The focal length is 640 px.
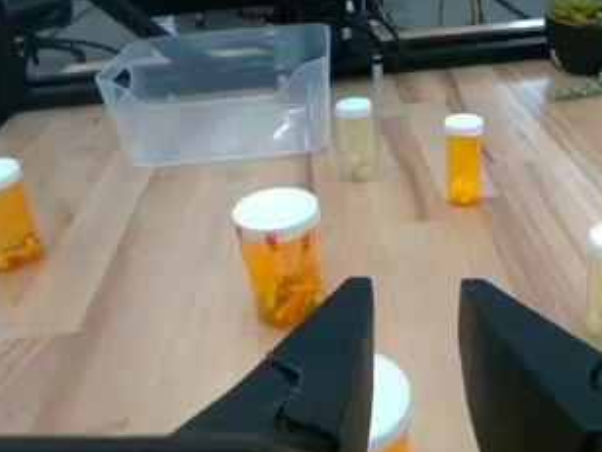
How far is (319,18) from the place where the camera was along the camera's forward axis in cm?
68.4

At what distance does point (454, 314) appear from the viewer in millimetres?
348

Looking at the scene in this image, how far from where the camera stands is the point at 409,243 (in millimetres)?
413

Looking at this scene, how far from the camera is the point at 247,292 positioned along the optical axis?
0.389 meters

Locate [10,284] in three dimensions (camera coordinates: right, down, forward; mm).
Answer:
(-186, 37, 432)

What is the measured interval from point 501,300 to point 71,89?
0.724 metres

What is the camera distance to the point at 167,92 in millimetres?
693

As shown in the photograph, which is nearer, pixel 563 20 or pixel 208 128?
pixel 208 128

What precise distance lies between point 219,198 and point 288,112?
100mm

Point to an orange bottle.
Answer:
[378,423]

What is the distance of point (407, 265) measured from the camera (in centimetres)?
39.3

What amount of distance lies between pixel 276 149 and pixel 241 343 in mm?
245

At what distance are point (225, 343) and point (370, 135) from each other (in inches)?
8.07

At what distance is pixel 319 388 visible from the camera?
6.8 cm

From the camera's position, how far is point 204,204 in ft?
1.618

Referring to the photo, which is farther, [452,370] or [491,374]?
[452,370]

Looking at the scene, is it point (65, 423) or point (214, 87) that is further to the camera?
point (214, 87)

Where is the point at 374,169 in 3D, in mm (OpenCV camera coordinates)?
(59, -46, 502)
